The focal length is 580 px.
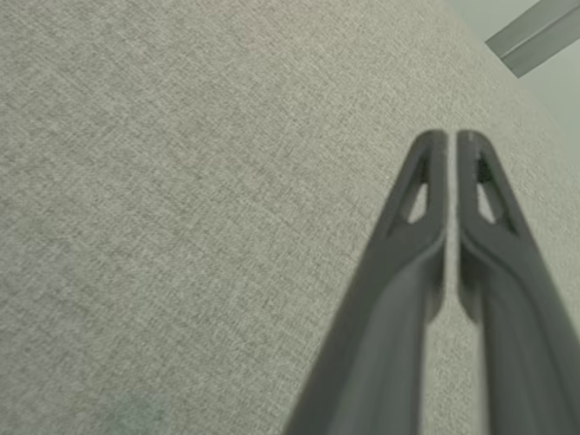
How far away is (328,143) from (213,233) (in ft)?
0.234

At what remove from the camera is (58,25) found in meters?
0.204

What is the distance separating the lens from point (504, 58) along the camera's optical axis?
0.740m

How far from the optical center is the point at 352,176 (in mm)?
251

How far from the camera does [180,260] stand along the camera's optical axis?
0.643 feet

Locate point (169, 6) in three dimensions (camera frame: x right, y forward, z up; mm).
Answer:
(-47, 233, 83)

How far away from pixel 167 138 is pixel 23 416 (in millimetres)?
89

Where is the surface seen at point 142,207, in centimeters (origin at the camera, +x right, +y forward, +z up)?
(-4.4, 19.6, 0.4)

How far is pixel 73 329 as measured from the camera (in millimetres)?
174

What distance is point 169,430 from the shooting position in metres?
0.178

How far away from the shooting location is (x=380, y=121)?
0.278 m

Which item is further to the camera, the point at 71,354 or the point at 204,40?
the point at 204,40

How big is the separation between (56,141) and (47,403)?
0.239 feet

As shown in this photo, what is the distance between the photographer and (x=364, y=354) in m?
0.064

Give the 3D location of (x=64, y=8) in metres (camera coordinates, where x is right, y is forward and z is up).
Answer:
(-0.076, 0.208, 0.071)

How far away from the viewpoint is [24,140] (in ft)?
0.605

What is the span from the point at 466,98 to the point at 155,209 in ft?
0.723

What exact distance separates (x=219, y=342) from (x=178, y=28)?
11.9 cm

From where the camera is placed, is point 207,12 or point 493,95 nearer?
point 207,12

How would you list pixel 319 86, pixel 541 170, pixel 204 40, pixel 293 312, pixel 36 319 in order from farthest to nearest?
pixel 541 170 → pixel 319 86 → pixel 204 40 → pixel 293 312 → pixel 36 319

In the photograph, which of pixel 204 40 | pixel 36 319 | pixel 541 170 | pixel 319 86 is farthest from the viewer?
pixel 541 170

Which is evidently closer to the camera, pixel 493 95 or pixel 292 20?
pixel 292 20

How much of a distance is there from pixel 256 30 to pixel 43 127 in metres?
0.102
